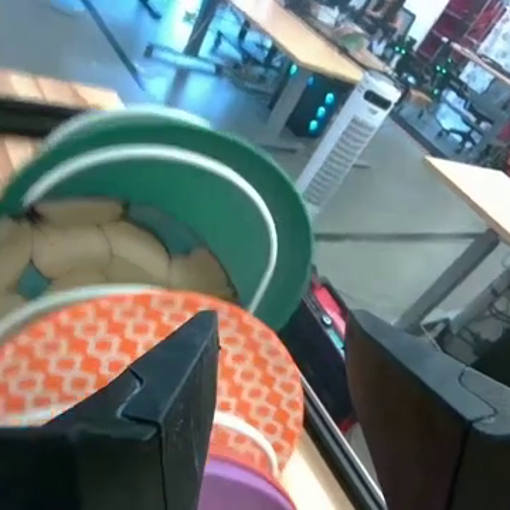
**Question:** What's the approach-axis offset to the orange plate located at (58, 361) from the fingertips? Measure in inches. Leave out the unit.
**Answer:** 3.6

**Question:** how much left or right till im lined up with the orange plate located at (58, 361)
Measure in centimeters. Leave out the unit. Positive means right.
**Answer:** -10.4

